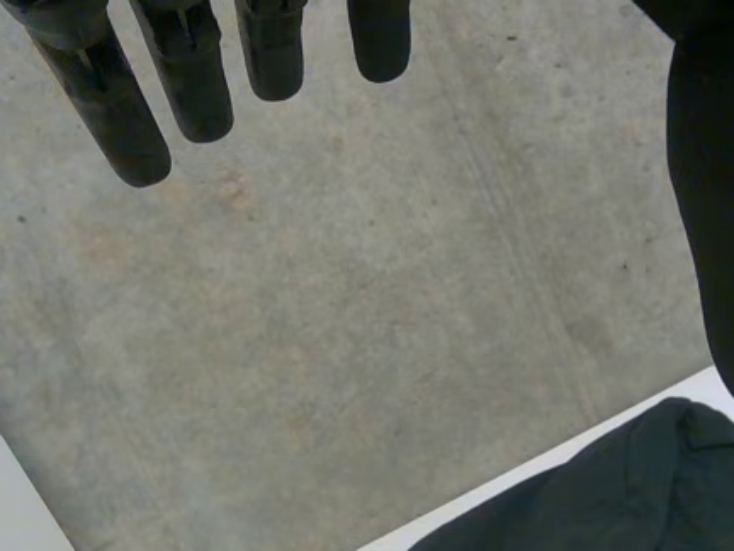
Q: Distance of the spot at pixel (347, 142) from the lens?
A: About 0.695 m
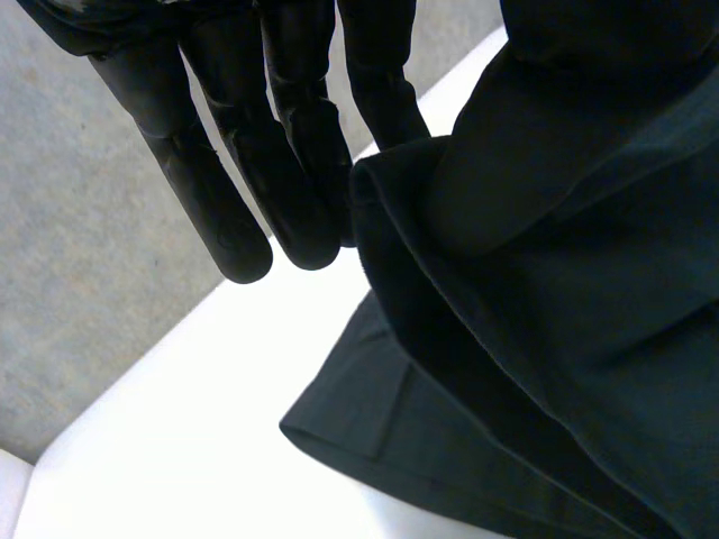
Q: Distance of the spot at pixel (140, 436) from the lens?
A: About 0.546 m
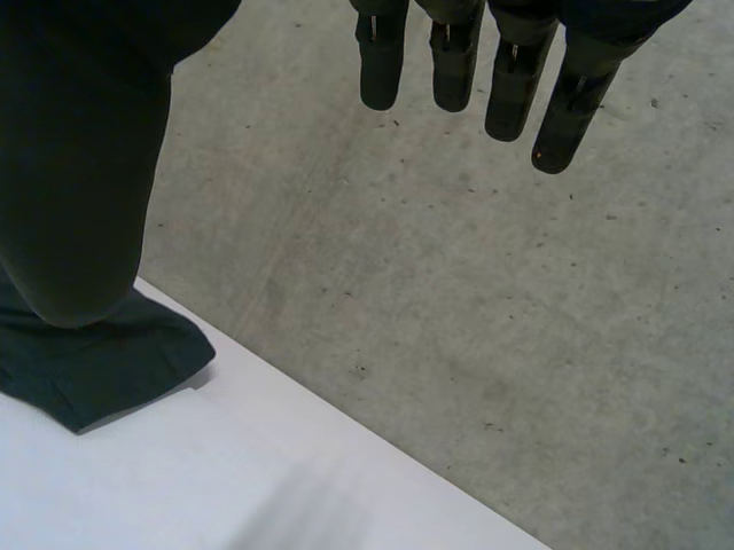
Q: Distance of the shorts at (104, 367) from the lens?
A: About 0.466 m
